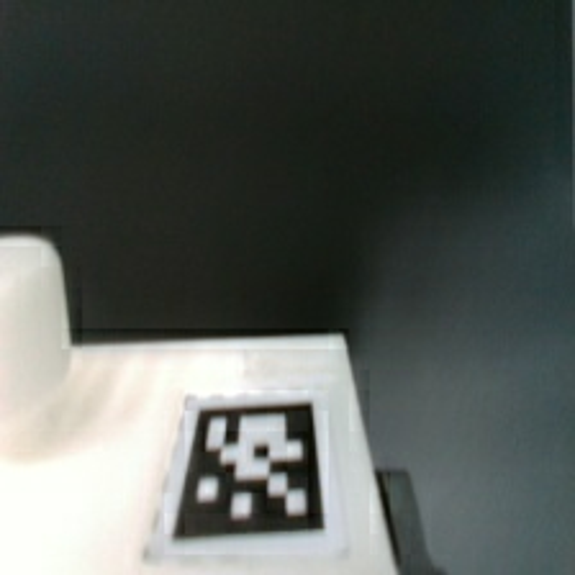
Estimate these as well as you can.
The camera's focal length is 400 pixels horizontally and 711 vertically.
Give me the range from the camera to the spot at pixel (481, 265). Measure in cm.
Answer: About 10.0 centimeters.
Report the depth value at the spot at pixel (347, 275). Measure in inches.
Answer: About 3.9 inches.
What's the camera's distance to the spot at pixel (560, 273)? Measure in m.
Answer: About 0.101 meters.
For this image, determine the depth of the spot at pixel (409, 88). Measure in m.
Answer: About 0.092 meters.
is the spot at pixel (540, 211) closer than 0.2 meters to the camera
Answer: Yes.
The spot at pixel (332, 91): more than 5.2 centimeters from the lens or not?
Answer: Yes.
